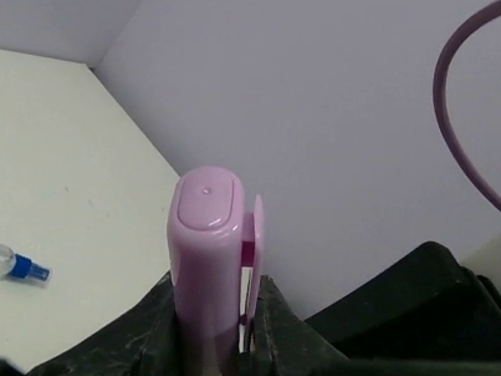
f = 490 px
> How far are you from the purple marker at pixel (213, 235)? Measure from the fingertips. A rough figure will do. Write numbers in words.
six centimetres
